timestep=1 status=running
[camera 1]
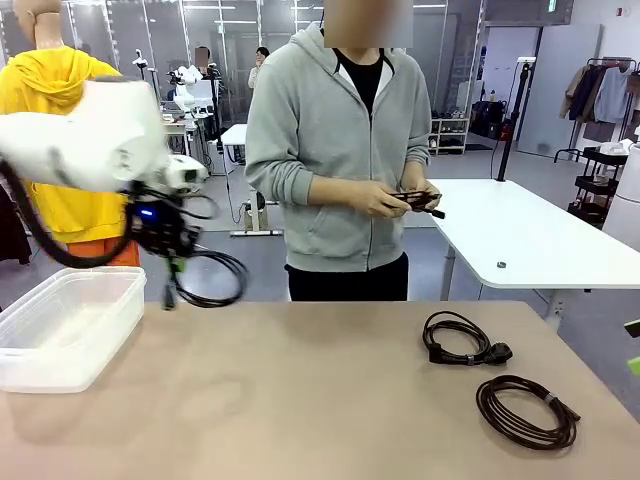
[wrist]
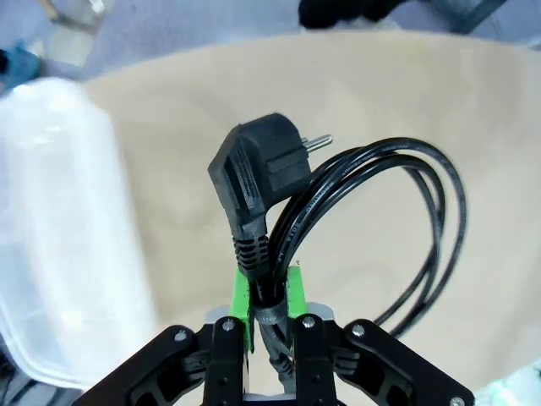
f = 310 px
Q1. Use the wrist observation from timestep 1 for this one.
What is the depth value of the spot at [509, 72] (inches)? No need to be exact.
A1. That's 13 inches.

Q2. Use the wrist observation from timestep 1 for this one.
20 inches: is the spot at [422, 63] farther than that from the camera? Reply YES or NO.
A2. NO

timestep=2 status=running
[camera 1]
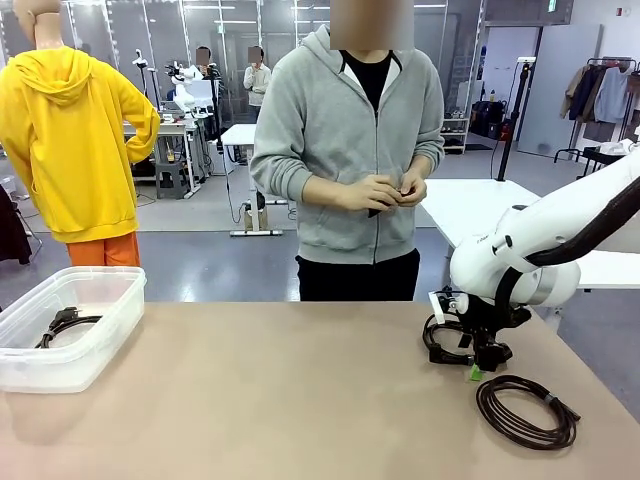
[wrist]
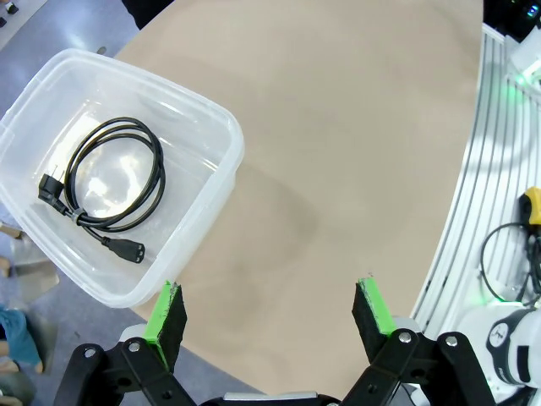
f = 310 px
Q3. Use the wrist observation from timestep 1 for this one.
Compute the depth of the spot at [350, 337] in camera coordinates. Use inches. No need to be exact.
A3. The camera is 4 inches from the spot at [350, 337].

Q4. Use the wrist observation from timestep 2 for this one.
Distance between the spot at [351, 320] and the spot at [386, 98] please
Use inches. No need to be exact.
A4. roughly 12 inches

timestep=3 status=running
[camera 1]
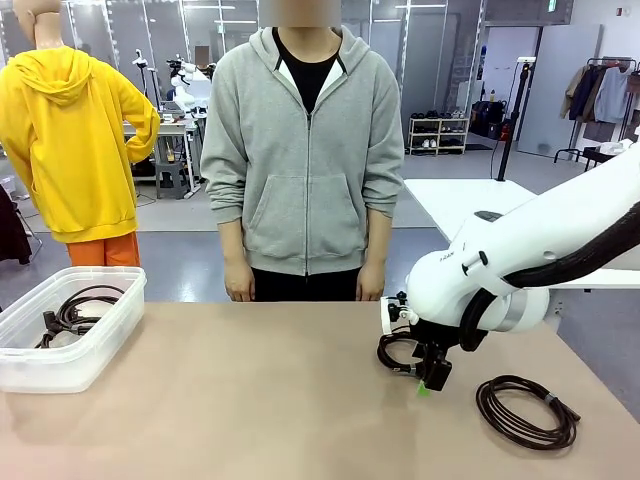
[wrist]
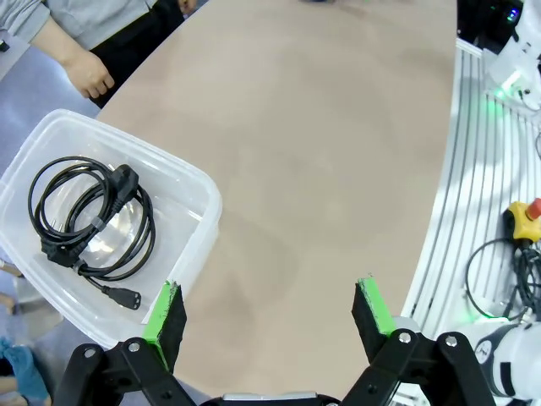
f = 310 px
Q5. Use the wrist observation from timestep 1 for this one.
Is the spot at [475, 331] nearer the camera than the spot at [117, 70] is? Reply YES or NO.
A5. NO

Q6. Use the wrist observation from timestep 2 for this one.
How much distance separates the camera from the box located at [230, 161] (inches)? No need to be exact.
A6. I'd estimate 11 inches.

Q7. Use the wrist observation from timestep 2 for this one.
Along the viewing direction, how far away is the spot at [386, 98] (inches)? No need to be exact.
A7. 16 inches from the camera.

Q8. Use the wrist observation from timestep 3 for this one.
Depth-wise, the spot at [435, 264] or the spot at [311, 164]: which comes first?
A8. The spot at [311, 164] is closer to the camera.

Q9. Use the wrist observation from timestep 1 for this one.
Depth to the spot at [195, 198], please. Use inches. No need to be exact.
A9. The camera is 14 inches from the spot at [195, 198].

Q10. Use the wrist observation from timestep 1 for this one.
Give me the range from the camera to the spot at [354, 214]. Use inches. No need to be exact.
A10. The depth is 14 inches.

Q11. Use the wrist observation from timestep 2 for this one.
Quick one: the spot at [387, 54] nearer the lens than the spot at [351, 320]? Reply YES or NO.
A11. NO

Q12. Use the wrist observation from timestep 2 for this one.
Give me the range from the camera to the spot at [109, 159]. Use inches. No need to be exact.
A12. It's about 15 inches away.

